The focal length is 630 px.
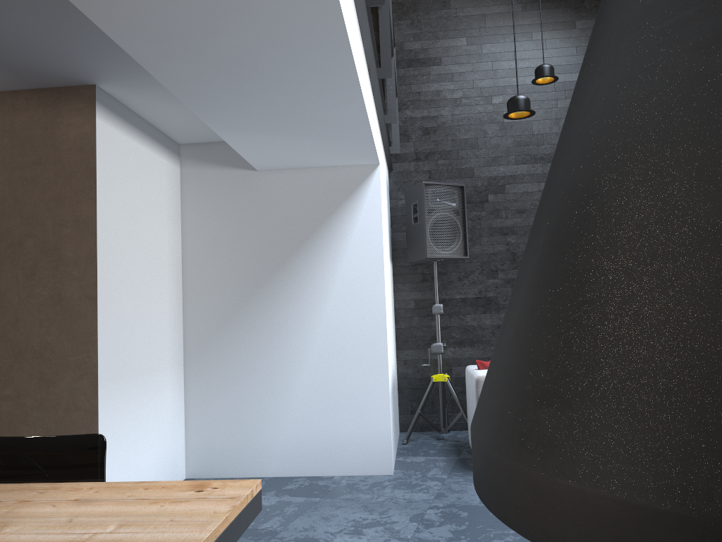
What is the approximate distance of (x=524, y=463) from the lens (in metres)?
0.76

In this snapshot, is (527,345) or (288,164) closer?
(527,345)

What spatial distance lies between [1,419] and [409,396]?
3613 mm

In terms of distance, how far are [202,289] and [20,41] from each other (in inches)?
84.4

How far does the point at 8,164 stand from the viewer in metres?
3.53

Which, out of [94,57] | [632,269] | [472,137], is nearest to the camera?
[632,269]

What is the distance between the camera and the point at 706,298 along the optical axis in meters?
0.62

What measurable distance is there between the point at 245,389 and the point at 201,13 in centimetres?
295

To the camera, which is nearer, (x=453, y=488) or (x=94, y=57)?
(x=94, y=57)

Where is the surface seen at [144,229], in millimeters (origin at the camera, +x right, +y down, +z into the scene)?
(-1407, -265, 4072)

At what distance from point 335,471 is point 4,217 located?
269 cm

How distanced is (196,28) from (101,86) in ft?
4.76

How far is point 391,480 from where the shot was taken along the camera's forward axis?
4297 mm

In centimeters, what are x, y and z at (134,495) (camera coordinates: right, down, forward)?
(-54, 54, 150)

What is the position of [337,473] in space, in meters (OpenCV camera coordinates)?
(-0.17, 1.46, 4.48)

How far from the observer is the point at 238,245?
15.3 ft

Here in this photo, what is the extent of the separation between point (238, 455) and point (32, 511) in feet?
10.7

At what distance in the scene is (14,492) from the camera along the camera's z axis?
1566 millimetres

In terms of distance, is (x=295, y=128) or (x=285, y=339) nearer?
(x=295, y=128)

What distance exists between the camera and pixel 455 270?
20.0 ft

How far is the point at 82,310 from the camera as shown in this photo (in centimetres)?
343

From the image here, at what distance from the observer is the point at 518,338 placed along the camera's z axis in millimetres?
885

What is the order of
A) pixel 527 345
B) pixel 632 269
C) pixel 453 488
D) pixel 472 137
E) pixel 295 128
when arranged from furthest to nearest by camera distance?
pixel 472 137 → pixel 453 488 → pixel 295 128 → pixel 527 345 → pixel 632 269
